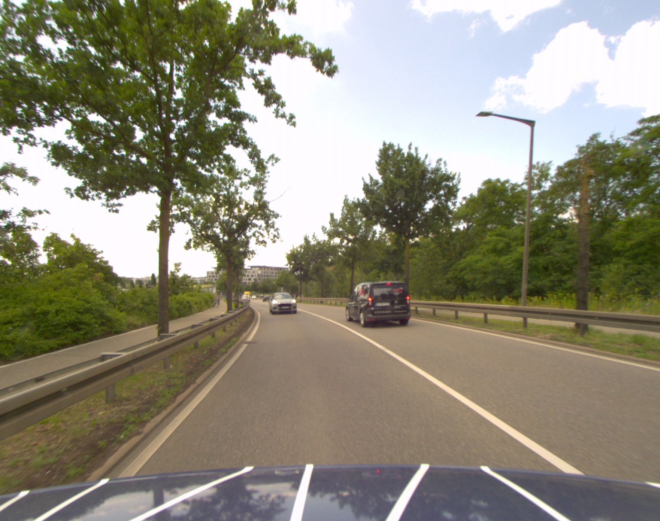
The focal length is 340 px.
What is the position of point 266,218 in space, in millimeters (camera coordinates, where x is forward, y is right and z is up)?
(19970, -3723, 2407)

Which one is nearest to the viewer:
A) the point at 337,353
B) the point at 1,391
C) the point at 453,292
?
the point at 1,391

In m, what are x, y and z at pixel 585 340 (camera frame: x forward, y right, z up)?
(8.37, 6.07, -1.93)

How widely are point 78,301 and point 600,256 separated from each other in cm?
2877

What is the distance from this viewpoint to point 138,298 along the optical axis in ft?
48.4

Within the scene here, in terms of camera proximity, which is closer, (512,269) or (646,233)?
(646,233)

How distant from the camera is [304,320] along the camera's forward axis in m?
18.3

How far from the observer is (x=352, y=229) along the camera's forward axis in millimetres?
31318

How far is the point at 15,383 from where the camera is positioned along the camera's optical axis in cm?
564

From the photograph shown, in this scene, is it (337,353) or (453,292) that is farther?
(453,292)

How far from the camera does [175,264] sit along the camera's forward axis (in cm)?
3542

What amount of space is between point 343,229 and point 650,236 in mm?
20520

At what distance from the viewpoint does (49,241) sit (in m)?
13.1

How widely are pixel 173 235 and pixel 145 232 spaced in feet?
4.29

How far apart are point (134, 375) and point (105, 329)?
8.04 metres

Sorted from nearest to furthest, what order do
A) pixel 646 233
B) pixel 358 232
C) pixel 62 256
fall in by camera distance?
pixel 62 256 < pixel 646 233 < pixel 358 232

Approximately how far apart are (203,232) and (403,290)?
11643 millimetres

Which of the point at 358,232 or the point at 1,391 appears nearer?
the point at 1,391

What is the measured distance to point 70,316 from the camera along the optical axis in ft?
29.1

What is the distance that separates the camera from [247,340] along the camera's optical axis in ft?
37.4

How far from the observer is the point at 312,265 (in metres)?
47.4

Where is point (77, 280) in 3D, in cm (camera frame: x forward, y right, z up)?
(1085, -843, -65)

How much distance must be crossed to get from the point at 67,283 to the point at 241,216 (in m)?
11.4
